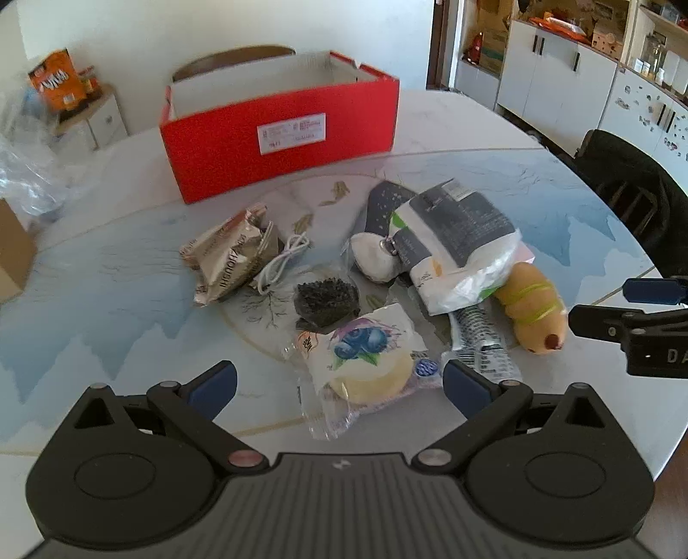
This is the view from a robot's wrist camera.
the spot at pixel (510, 120) z distance from camera - 215 centimeters
which farther the spot at pixel (194, 87) or the spot at pixel (289, 16) - The spot at pixel (289, 16)
the spot at pixel (272, 264) vs the spot at pixel (504, 112) farther - The spot at pixel (504, 112)
which nearer the spot at pixel (496, 62) or the spot at pixel (126, 200) - The spot at pixel (126, 200)
